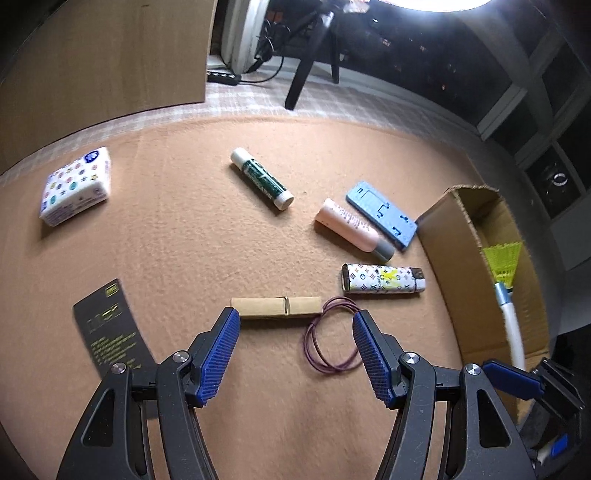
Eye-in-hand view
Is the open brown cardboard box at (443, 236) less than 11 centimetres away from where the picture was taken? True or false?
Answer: False.
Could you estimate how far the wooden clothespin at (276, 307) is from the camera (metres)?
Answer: 0.137 metres.
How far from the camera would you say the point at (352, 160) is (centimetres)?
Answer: 23.6 centimetres.
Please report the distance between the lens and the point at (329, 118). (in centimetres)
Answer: 26.9 centimetres.
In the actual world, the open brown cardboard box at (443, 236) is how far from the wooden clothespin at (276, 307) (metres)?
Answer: 0.163 metres.
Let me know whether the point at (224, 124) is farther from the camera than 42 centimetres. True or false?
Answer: False.
